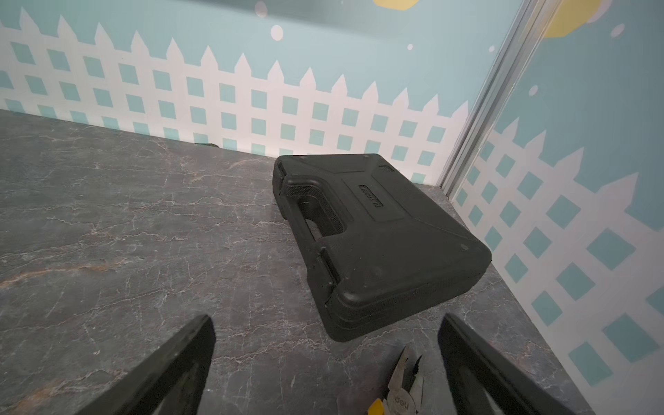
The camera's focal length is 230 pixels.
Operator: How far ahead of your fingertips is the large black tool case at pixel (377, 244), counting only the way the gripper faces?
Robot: About 124 millimetres along the axis.
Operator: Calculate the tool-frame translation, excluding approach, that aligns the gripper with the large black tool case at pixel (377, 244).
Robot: Move 48 millimetres right and 48 millimetres down.
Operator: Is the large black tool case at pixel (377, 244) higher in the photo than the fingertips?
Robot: Yes.
